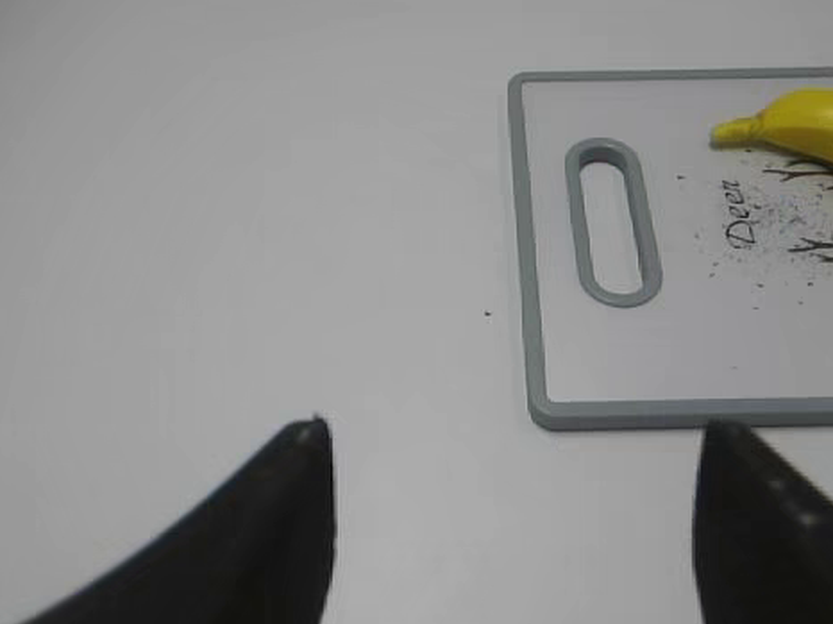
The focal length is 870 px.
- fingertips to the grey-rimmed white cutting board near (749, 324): 30 cm
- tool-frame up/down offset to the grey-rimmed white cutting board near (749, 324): down: 10 cm
